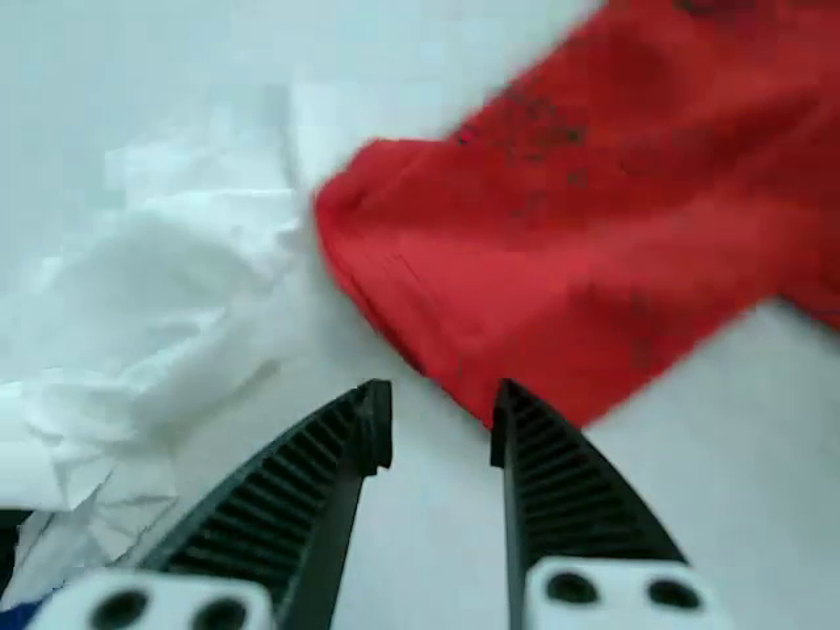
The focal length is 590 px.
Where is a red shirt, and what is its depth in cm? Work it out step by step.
Pixel: (591, 236)
Endpoints: (553, 52), (670, 365)
Span in pixels = √((670 − 553)² + (365 − 52)²) = 334 px
True span ≈ 12.2 cm
Depth = focal length × true span / span in pixels = 590 × 12.2 / 334 = 21.6 cm
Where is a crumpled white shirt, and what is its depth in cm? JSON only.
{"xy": [172, 290], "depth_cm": 23.3}
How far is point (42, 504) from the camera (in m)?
0.22
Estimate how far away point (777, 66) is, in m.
0.20
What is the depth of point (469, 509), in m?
0.21
